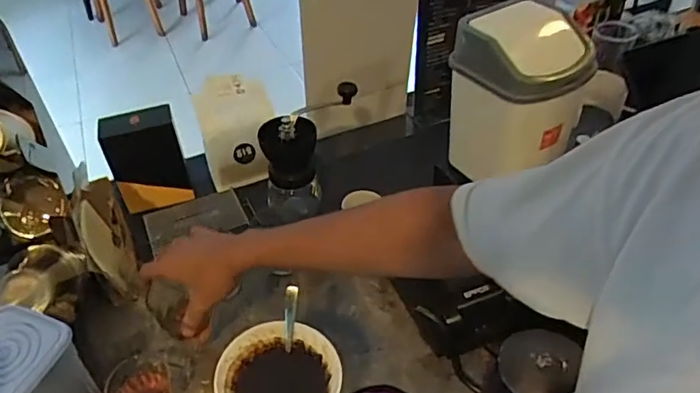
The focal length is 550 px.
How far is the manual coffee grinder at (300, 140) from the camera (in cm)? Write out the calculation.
Edge pixels: (342, 82), (298, 220)
Real size ≈ 23.1 cm
Size in pixels = √((342 − 298)² + (220 − 82)²) = 145 px
Distance = focal length × real size ÷ size in pixels = 550 × 23.1 ÷ 145 = 87.6 cm
